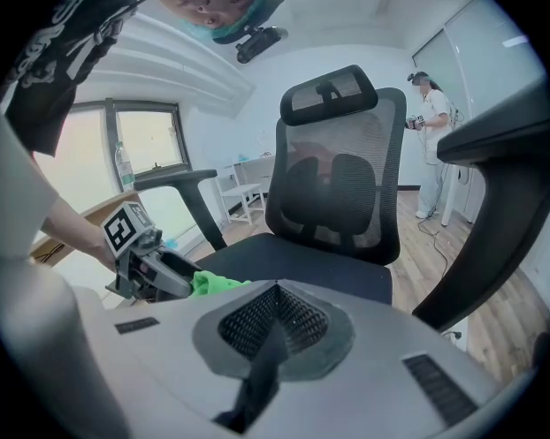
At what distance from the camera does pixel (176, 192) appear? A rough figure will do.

1.48 m

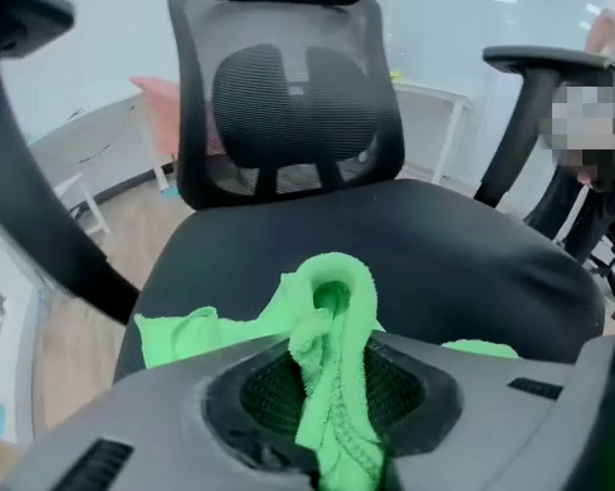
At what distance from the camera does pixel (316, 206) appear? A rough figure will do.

0.30 m

